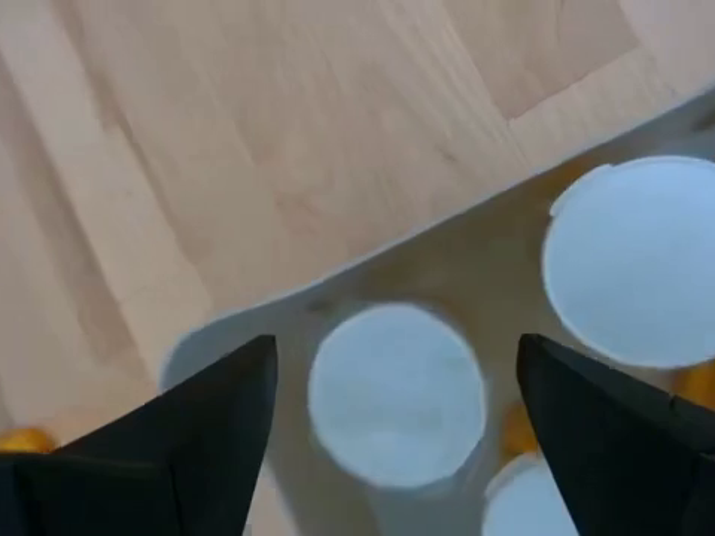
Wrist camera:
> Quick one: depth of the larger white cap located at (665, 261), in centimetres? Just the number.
10.0
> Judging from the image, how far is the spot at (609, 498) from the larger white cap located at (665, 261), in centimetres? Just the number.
5.1
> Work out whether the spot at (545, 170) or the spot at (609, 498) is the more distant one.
spot at (545, 170)
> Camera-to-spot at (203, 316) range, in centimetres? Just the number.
21.2
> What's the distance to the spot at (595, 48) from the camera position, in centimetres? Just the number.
16.2
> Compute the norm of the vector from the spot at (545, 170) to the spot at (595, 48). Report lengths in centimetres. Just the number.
4.3
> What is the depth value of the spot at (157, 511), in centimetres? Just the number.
5.5
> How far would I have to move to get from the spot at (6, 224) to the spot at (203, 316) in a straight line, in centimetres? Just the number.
12.3
